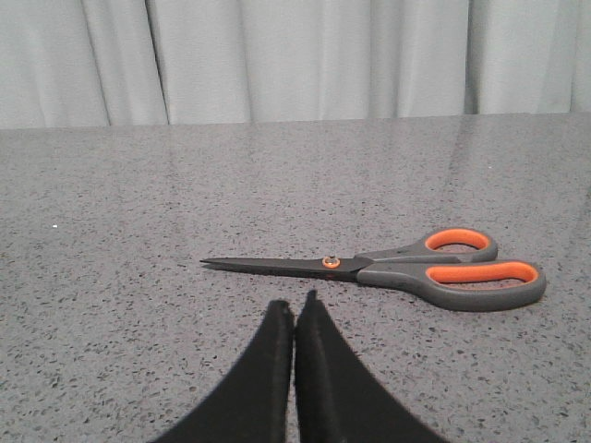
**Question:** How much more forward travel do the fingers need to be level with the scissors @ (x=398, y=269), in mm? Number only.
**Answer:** 135

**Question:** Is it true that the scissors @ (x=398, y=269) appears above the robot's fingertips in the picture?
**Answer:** yes

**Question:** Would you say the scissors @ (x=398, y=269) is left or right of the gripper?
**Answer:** right

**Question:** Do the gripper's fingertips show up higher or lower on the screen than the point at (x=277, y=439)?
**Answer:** higher

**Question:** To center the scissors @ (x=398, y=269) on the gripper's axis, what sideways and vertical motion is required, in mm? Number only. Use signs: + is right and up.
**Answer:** (61, -57)

